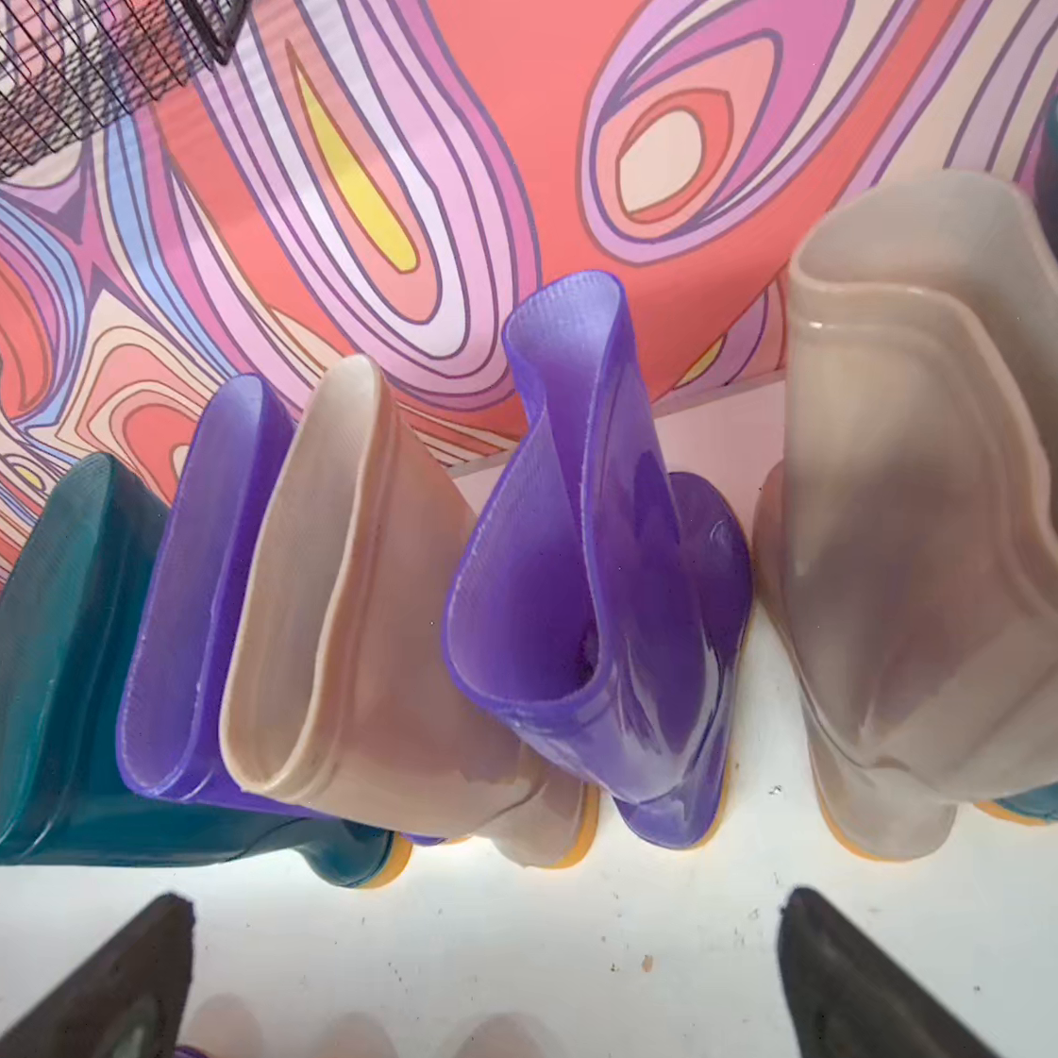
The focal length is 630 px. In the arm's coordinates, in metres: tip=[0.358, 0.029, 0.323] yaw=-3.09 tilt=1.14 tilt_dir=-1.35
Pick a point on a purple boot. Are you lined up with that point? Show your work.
Purple boot: pixel (598, 607)
Going straight down, the gripper lands at: (700, 1041)
Error right in the picture ≈ 0.016 m (as if seen from straight overhead; perspective puts the point's pixel left of the landing spot)
Error up in the picture ≈ 0.072 m
Picture right, in the arm's axes = (cos(yaw), sin(yaw)) = (cos(-3.09), sin(-3.09)) = (-0.999, -0.052)
Picture up, in the arm's axes = (-sin(yaw), cos(yaw)) = (0.052, -0.999)
Move = error right × picture right + error up × picture up = 0.016 × (-0.999, -0.052) + 0.072 × (0.052, -0.999) = (-0.012, -0.073) m
Target = tip + move = (0.358, 0.029) + (-0.012, -0.073) = (0.346, -0.044) m
Distance to move = √((-0.012)² + (-0.073)²) = 0.074 m
Lined up (within 0.02 m)? 0.074 ≥ 0.02, so no
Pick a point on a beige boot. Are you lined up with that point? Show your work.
Beige boot: pixel (353, 733)
Going straight down, the gripper lands at: (700, 1041)
Error right in the picture ≈ -0.068 m
Error up in the picture ≈ 0.064 m
Picture right, in the arm's axes = (cos(yaw), sin(yaw)) = (cos(-3.09), sin(-3.09)) = (-0.999, -0.052)
Picture up, in the arm's axes = (-sin(yaw), cos(yaw)) = (0.052, -0.999)
Move = error right × picture right + error up × picture up = -0.068 × (-0.999, -0.052) + 0.064 × (0.052, -0.999) = (0.071, -0.060) m
Target = tip + move = (0.358, 0.029) + (0.071, -0.060) = (0.429, -0.031) m
Distance to move = √(0.071² + (-0.060)²) = 0.093 m
Lined up (within 0.02 m)? 0.093 ≥ 0.02, so no
